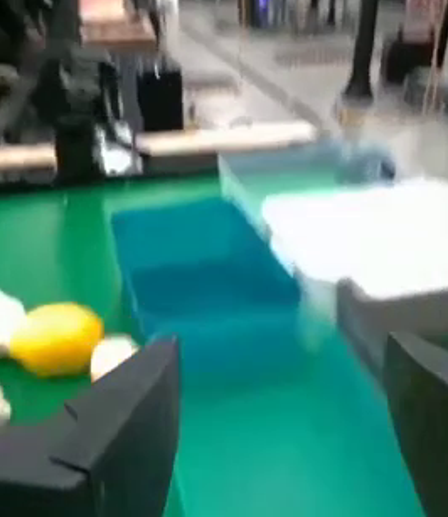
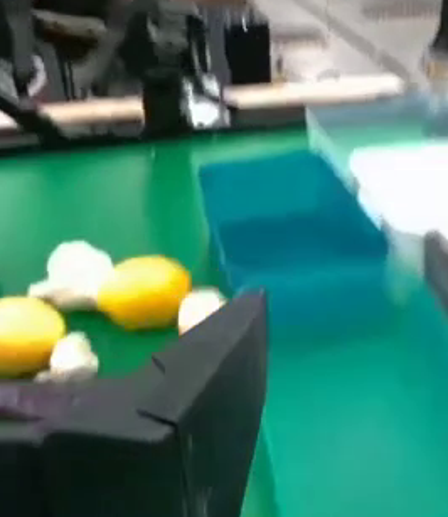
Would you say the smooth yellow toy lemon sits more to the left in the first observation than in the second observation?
yes
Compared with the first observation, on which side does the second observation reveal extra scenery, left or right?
left
